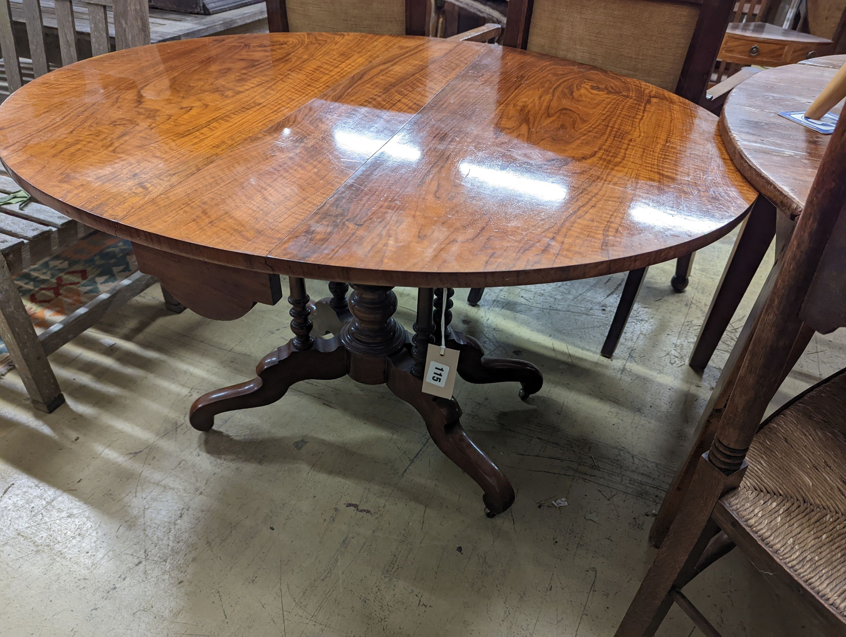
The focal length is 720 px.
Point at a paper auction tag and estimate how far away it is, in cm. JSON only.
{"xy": [813, 123], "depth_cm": 116.4}
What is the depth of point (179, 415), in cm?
152.8
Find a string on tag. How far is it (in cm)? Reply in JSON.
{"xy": [443, 322], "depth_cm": 125.2}
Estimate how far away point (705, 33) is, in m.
1.456
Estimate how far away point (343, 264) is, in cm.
83.8
